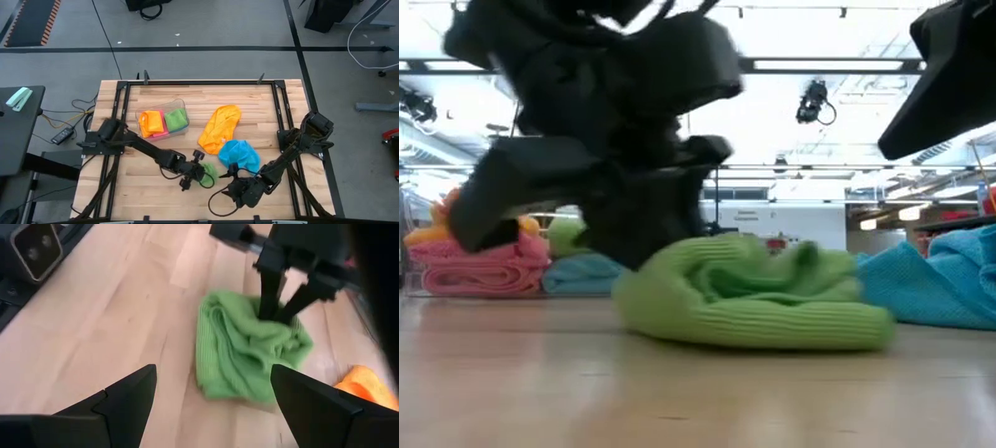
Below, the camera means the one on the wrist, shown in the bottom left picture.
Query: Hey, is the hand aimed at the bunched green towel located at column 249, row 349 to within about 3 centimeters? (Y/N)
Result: N
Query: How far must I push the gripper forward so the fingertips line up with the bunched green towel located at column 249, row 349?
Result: 8 centimeters
